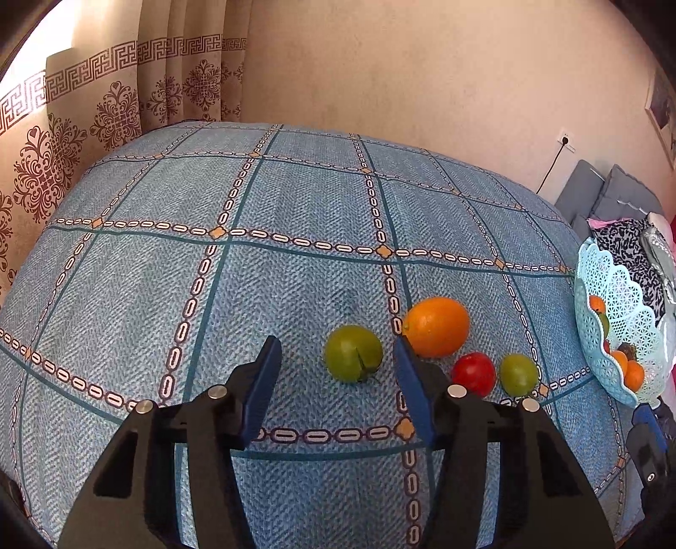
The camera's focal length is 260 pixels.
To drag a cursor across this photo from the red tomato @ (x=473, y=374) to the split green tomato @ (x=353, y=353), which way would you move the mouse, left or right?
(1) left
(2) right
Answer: 1
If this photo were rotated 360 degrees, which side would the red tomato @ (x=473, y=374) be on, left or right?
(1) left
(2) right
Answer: 2
